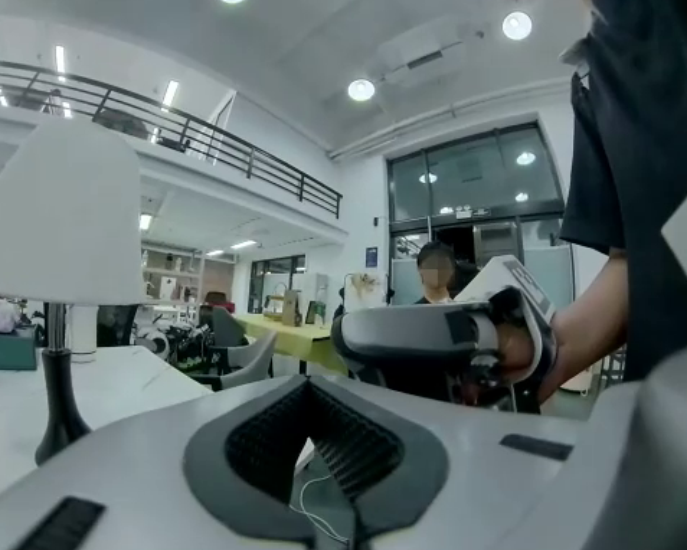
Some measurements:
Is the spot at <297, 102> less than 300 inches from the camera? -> yep
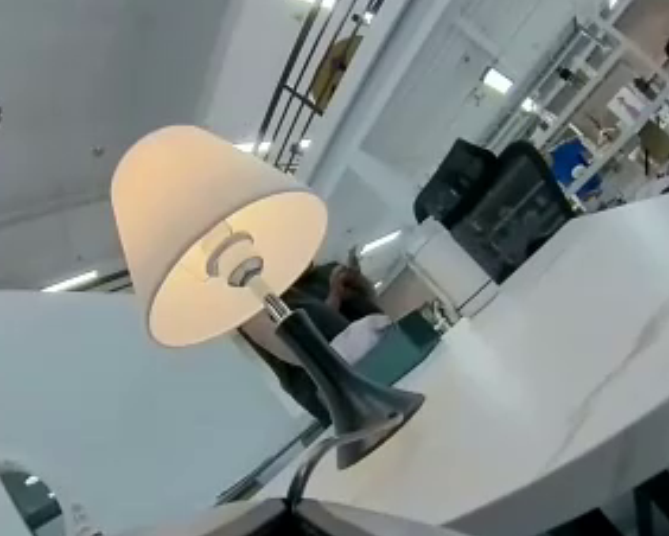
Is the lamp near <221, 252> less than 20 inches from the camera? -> yep
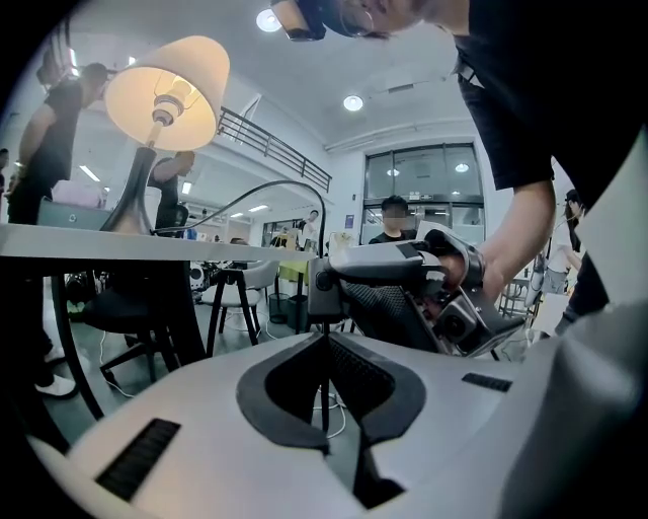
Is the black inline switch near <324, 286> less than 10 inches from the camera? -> yep
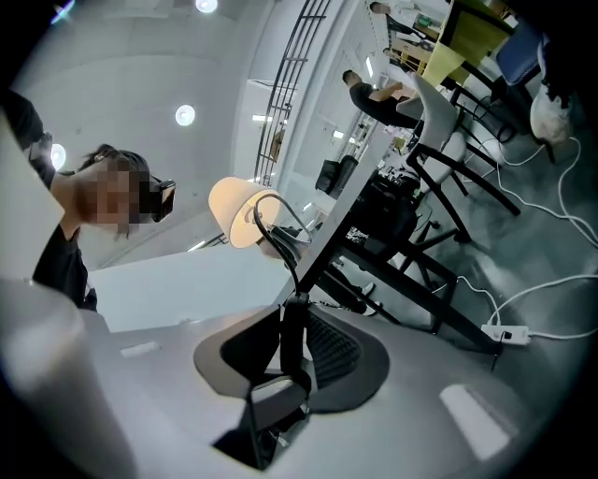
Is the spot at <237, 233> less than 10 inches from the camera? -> nope
